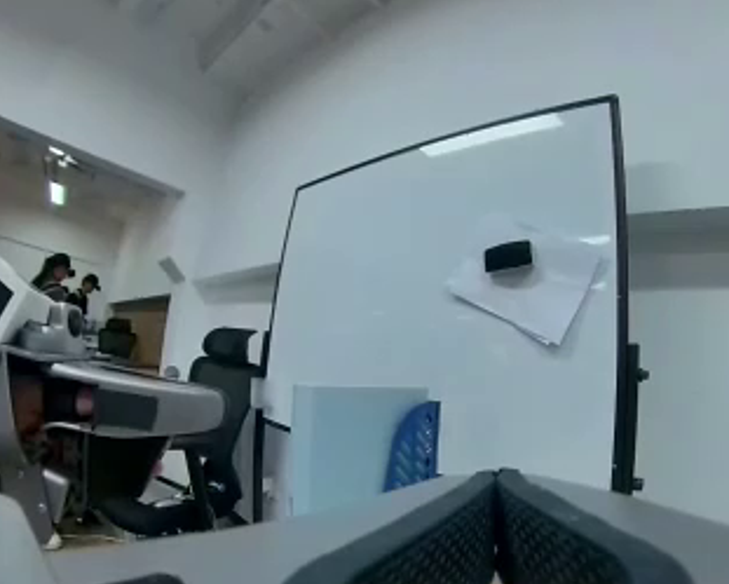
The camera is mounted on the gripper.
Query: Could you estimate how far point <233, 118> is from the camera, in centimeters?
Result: 301.0cm.
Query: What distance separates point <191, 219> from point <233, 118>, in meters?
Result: It comes to 0.949m.
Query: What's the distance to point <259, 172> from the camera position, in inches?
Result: Roughly 87.7in.
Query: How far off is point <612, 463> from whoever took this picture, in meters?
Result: I'd say 0.470m.
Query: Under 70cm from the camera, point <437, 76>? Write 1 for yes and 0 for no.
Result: 0
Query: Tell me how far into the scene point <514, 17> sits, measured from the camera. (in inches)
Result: That's 42.0in.
